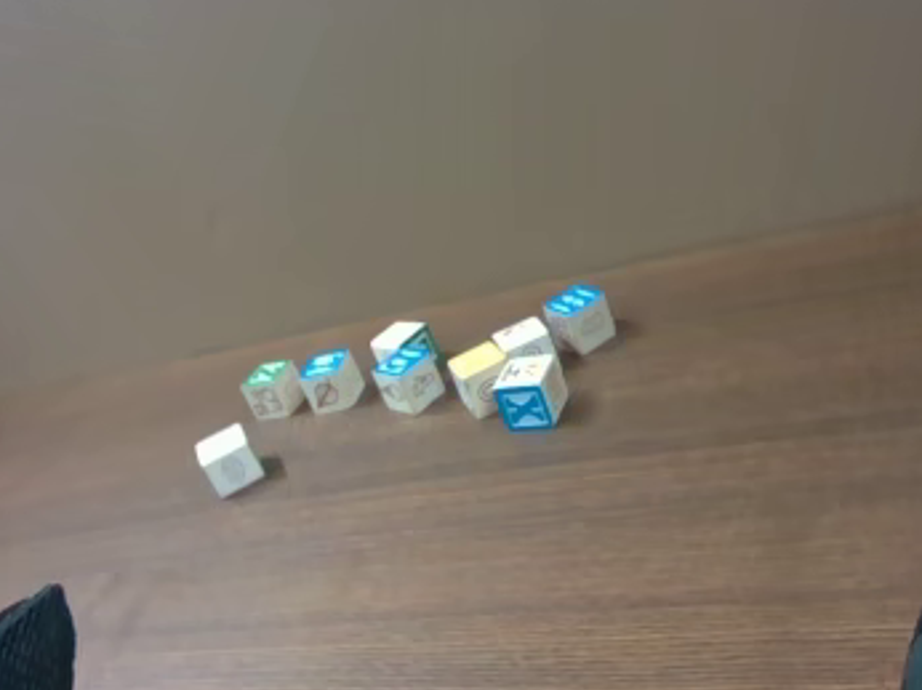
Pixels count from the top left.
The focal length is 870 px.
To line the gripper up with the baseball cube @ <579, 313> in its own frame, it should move 52 mm to the right and 143 mm down.
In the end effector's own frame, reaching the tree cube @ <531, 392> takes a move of 20 mm to the right, 160 mm down and 345 mm forward.
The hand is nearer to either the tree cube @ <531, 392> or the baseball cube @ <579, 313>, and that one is the tree cube.
